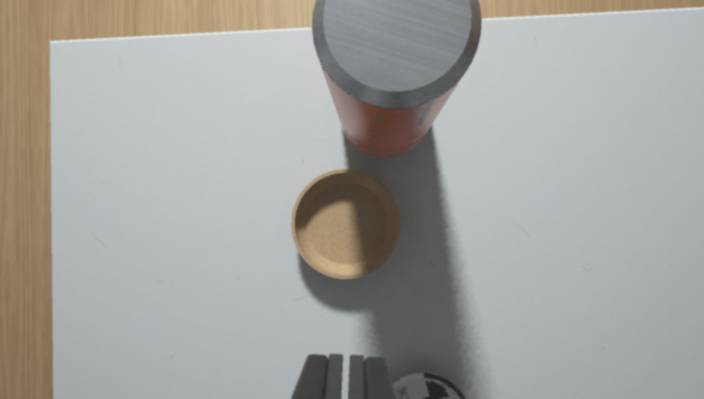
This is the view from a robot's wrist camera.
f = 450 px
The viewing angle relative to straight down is 3 degrees.
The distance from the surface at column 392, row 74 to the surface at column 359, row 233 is 14.2 cm.
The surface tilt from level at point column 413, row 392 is 0 degrees.
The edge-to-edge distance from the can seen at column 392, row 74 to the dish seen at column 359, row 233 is 1.1 cm.
